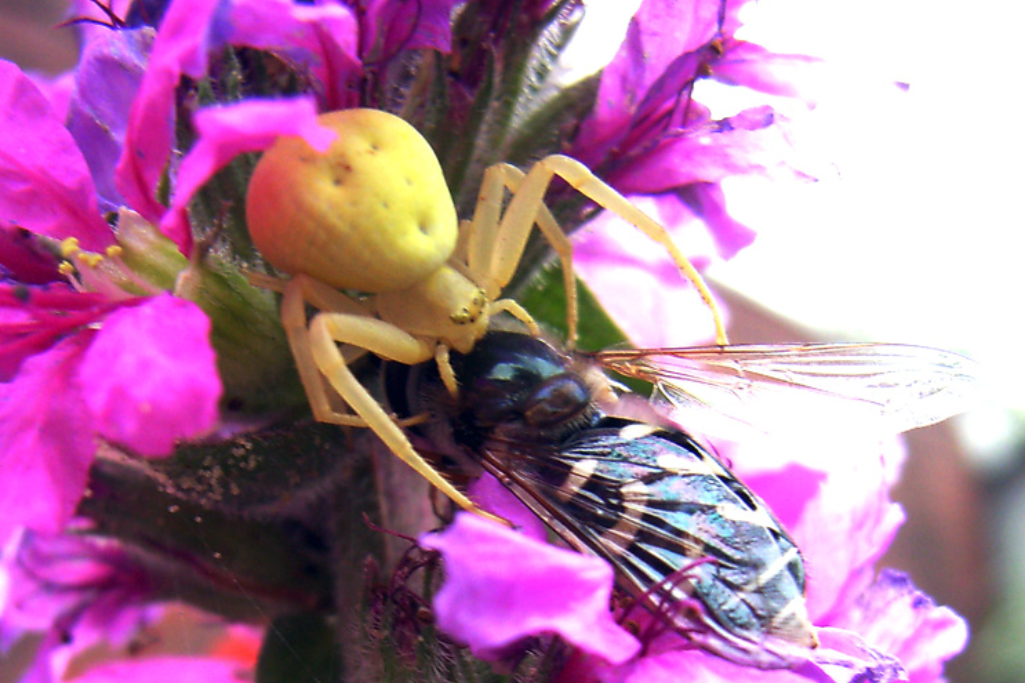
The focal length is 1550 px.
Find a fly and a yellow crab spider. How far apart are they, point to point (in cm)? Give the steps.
Fly: at (665, 467), depth ≈ 3.4 cm
Yellow crab spider: at (403, 258), depth ≈ 3.3 cm
Gap in the image plane ≈ 0.7 cm
Depth gap = 3.4 − 3.3 = 0.1 cm
Straight-line distance = √(gap in the image plane² + depth gap²) = √(0.7² + 0.1²) = 0.7 cm
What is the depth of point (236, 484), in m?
0.038
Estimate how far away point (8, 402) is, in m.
0.032
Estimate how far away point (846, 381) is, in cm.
3.9
